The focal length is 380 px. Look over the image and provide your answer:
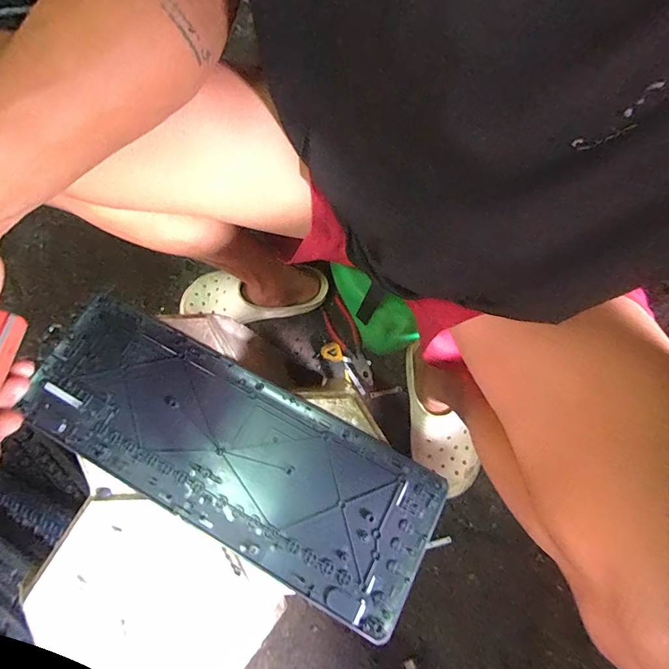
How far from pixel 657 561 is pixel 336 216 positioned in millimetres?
381

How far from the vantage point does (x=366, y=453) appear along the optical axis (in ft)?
1.304

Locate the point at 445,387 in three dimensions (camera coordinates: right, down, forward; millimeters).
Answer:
(153, 74, 525)

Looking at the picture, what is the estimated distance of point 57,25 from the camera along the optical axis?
22.1 cm

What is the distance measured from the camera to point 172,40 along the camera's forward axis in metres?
0.253

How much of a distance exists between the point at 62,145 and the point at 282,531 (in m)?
0.358

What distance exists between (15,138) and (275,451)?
0.319 metres

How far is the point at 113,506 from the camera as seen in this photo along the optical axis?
1.271ft

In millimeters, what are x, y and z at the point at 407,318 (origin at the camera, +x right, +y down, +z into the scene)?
(102, -22, 531)

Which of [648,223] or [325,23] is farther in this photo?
[325,23]

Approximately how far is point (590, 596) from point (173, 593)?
1.175 ft

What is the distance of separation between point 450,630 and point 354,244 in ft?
1.884

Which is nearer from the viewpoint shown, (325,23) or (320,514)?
(325,23)

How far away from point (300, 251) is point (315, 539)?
1.095 feet

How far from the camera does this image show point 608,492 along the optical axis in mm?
245

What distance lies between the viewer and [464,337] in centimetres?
39.9

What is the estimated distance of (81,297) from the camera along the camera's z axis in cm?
69.0

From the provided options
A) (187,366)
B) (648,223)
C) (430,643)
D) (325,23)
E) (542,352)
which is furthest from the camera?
(430,643)

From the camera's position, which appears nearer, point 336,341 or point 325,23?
point 325,23

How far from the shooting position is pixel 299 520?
0.377 meters

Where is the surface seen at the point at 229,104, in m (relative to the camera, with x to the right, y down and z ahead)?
(-0.092, -0.202, 0.332)

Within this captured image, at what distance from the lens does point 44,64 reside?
0.705 ft

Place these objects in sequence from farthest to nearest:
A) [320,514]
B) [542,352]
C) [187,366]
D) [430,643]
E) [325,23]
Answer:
[430,643], [187,366], [320,514], [542,352], [325,23]
